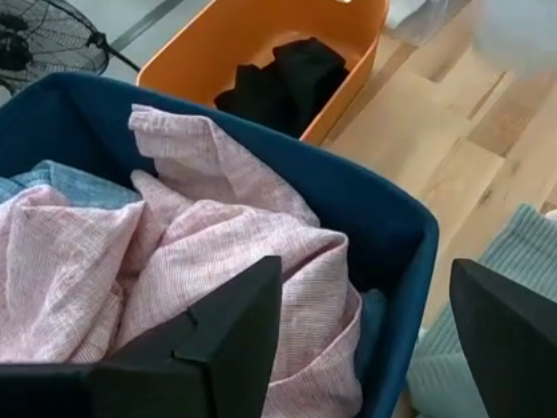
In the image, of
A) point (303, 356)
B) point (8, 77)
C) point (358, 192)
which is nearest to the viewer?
point (303, 356)

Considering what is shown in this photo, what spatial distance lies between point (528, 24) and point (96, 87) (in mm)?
414

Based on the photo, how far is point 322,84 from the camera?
0.35m

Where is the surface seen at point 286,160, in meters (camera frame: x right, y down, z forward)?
(0.005, -0.028, 0.248)

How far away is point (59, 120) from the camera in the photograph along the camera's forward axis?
30.9cm

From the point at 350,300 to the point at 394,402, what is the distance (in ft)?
0.17

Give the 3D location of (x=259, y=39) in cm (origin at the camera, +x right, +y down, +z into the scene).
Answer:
(-1.8, -17.4, 44.7)

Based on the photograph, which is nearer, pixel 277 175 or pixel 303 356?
pixel 303 356

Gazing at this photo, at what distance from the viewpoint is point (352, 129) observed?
0.40 meters

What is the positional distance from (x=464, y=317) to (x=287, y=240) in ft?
0.39

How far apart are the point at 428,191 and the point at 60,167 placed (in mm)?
273

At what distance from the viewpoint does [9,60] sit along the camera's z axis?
1.40 m

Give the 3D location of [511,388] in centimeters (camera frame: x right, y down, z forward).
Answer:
(4.2, 3.2, 7.3)

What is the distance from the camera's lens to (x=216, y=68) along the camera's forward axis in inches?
16.42

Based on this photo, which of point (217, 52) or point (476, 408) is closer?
point (476, 408)

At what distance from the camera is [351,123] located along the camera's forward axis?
15.72 inches

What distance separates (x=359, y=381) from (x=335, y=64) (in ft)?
0.86

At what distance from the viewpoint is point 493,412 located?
0.08 metres

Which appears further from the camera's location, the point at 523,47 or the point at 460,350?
the point at 523,47

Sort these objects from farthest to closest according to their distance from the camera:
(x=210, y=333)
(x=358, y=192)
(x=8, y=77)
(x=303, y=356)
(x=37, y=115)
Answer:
(x=8, y=77) > (x=37, y=115) > (x=358, y=192) > (x=303, y=356) > (x=210, y=333)

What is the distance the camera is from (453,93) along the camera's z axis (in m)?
0.40

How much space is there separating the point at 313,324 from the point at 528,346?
0.407ft

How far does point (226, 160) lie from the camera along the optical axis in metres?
0.26
